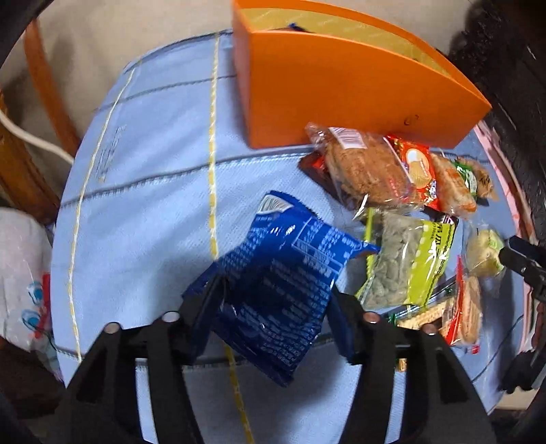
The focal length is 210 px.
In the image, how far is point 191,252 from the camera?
6.00 inches

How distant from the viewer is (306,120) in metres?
0.16

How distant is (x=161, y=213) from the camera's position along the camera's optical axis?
0.16 metres

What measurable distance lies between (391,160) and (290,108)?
9.5 centimetres

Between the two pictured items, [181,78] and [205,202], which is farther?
[181,78]

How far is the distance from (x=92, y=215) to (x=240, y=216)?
0.15 metres

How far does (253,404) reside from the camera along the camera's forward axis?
11.5 centimetres

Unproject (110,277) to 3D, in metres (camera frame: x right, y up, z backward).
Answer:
(-0.137, -0.045, -0.137)

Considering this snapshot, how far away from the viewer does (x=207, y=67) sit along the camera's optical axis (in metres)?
0.24

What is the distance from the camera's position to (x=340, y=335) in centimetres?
7.6

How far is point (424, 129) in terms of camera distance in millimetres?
181

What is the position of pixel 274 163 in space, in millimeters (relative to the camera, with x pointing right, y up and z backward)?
(3, 55, -185)

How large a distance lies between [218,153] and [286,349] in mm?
169

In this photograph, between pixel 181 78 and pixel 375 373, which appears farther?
pixel 181 78

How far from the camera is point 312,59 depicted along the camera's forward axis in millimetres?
105

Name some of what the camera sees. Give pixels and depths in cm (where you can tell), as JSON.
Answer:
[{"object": "woven light-blue cloth", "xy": [154, 171], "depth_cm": 17.5}, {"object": "glossy blue packet", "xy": [283, 270]}]

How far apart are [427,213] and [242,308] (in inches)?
8.06

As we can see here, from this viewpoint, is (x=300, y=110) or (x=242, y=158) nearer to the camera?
(x=300, y=110)
